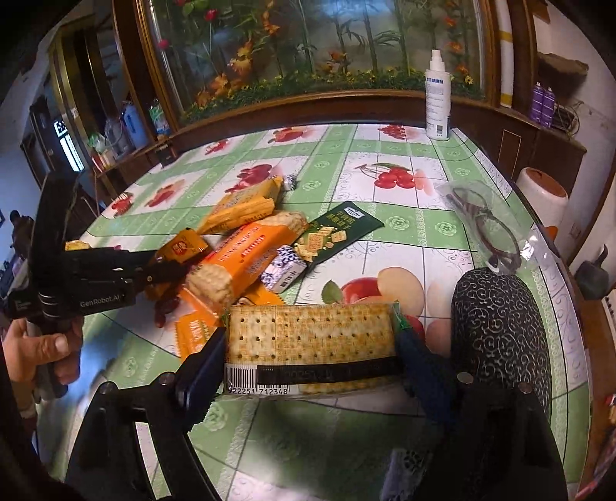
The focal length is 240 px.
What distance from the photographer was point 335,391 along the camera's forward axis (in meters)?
0.093

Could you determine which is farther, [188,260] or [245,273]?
[188,260]

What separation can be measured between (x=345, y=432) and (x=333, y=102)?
3.799ft

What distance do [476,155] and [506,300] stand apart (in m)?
0.269

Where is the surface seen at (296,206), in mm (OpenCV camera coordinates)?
(-19, -64, 252)

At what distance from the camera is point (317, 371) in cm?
9.7

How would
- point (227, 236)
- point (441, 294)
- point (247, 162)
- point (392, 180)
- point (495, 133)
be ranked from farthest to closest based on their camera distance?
1. point (495, 133)
2. point (247, 162)
3. point (392, 180)
4. point (227, 236)
5. point (441, 294)

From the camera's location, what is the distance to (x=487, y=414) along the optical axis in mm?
48

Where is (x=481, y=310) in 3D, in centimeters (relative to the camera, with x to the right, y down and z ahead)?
(8.8, 2.3, 10.0)

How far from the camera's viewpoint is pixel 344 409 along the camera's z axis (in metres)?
0.116

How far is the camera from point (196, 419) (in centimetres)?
6.1

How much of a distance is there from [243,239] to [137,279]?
0.095 metres

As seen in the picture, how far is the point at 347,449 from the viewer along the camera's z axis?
100 mm

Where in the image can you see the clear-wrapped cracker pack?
(312, 335)

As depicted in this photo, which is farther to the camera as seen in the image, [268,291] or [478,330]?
[268,291]

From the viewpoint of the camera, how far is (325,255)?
18.9cm

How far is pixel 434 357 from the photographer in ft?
0.264

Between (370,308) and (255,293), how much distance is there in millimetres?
91
